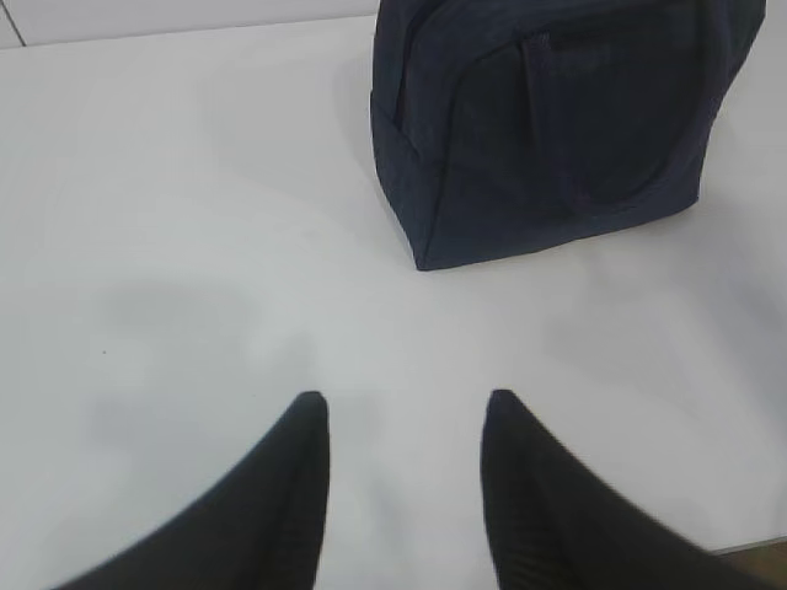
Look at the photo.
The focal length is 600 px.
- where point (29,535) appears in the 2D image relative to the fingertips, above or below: below
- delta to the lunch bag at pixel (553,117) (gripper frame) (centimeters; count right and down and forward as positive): [8.8, -3.2, 25.6]
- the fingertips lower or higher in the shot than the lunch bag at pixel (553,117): lower
